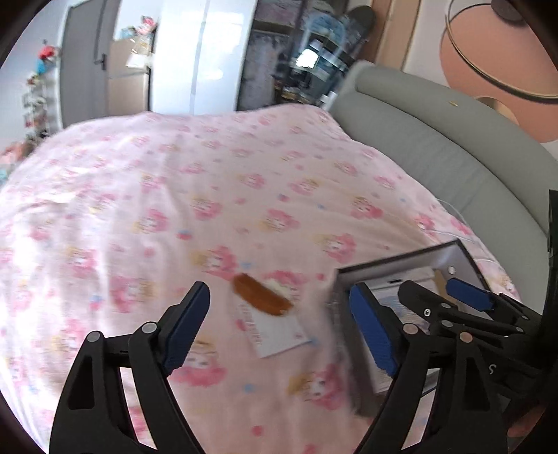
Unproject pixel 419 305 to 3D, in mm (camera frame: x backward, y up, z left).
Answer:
(-115, -53, -95)

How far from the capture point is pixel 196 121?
0.96 m

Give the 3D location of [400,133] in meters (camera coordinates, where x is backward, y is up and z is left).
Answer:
(-0.725, 0.392, -0.510)

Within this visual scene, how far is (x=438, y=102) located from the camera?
559 mm

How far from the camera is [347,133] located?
102.8 centimetres

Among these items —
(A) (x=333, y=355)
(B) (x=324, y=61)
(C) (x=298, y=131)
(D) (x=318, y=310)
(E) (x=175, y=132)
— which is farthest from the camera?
(B) (x=324, y=61)

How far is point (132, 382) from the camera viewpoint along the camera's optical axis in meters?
0.20

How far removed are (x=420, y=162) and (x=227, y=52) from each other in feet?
5.46

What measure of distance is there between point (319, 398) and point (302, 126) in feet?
3.44

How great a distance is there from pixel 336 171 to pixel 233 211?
0.36 metres

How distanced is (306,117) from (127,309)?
1.09 metres

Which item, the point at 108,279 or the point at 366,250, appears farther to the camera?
the point at 366,250

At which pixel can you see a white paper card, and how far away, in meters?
[275, 328], 0.337 meters

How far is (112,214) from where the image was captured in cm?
43.4

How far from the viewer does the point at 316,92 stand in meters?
1.75

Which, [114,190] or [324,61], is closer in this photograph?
[114,190]

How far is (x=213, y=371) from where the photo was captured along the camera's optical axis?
0.26 metres

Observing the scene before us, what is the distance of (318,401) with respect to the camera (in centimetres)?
25.0
